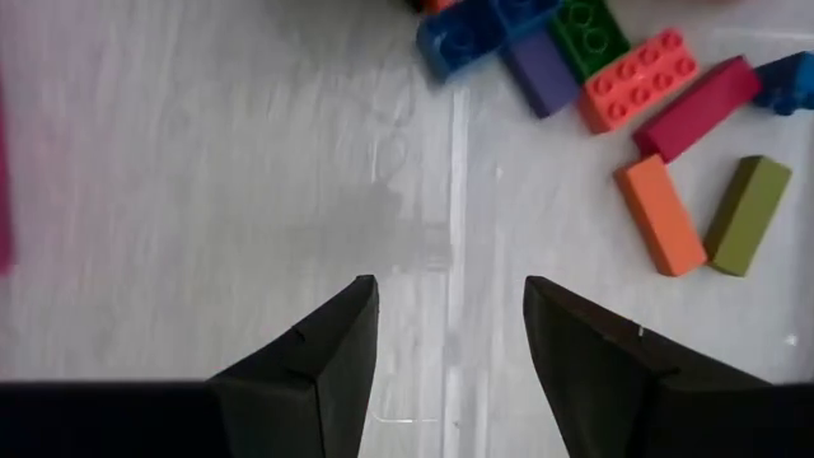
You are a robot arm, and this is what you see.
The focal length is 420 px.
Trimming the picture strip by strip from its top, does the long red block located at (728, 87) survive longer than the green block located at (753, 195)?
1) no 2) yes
1
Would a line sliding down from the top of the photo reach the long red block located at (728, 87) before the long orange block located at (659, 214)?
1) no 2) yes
2
